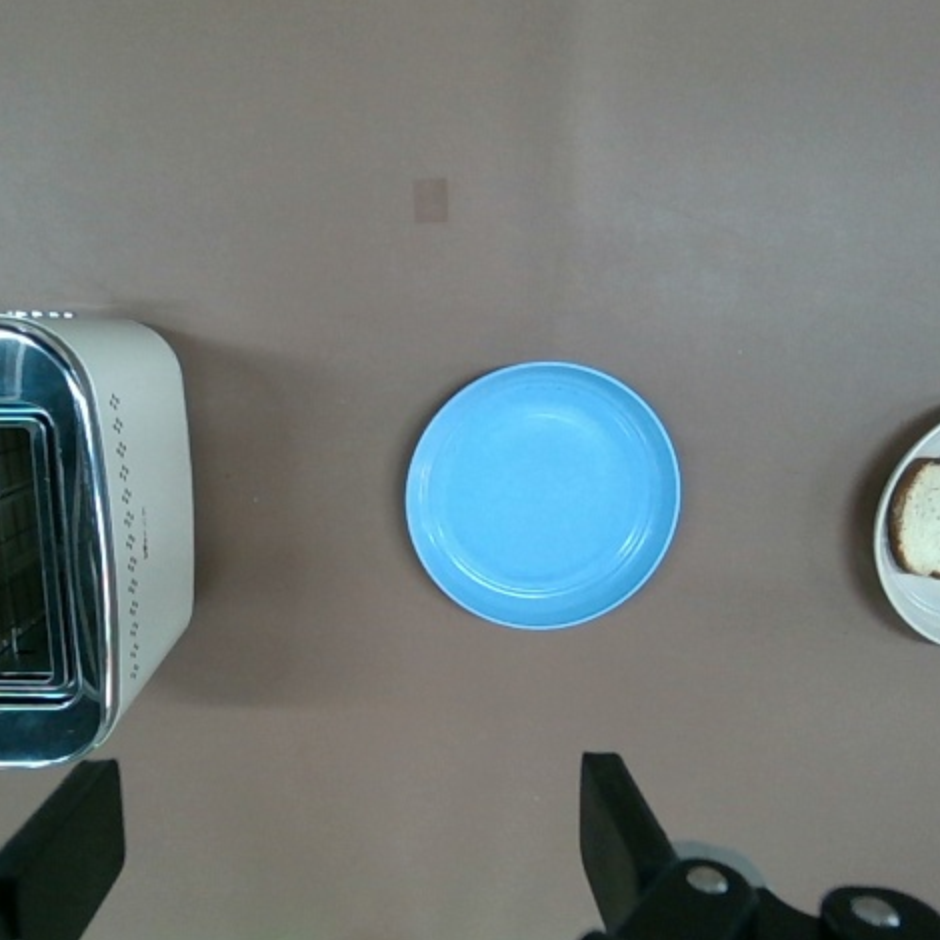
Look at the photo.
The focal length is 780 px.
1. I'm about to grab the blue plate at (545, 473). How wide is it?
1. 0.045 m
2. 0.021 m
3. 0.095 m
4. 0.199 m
4.
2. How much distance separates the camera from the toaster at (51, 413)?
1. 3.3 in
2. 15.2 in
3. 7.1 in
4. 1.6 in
2.
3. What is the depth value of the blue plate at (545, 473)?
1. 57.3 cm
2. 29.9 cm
1.
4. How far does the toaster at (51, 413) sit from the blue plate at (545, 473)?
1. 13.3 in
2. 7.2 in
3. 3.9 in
1.
